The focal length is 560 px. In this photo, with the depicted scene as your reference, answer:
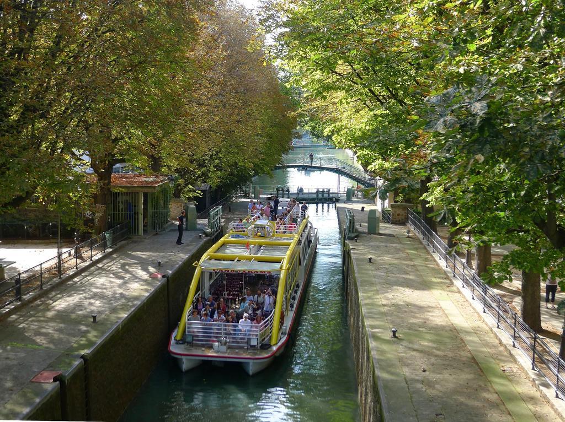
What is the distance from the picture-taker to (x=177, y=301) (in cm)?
2106

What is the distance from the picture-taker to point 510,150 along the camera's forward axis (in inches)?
334

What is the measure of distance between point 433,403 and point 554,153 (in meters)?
5.26

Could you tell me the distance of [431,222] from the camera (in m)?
26.8

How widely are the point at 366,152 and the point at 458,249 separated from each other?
1188 centimetres

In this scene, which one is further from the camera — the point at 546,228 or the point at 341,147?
the point at 341,147

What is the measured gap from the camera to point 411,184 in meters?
9.45

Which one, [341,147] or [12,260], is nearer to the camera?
[12,260]

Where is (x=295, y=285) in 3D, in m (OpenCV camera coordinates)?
(0.53, 3.03, 22.92)

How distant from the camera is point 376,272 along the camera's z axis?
2120 cm

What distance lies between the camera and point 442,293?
59.7 ft

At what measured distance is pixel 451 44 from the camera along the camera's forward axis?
34.8 feet

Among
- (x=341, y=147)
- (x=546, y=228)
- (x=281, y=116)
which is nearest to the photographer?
(x=546, y=228)

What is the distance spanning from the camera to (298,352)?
62.3 feet

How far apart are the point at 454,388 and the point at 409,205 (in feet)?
76.0

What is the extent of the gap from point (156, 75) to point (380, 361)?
13324 millimetres

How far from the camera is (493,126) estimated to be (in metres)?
8.04

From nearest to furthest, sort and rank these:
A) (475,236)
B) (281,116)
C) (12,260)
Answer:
1. (475,236)
2. (12,260)
3. (281,116)

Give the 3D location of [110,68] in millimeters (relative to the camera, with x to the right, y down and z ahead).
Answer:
(-5682, -4719, 18500)

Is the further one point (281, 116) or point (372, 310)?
point (281, 116)

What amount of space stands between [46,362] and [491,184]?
1009cm

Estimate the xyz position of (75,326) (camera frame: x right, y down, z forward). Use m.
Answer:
(-5.44, 3.03, 14.73)

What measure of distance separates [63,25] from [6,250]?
12336 mm
